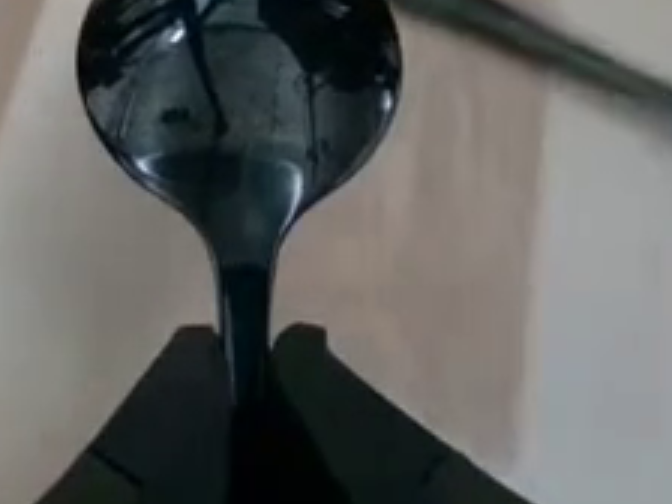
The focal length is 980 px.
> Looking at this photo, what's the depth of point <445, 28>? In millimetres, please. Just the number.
180
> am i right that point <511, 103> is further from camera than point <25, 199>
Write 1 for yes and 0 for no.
1
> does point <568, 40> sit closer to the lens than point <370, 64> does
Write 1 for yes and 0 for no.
0
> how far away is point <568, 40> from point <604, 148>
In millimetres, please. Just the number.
22
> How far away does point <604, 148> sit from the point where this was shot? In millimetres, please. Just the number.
176
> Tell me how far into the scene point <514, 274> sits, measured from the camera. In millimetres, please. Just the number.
165
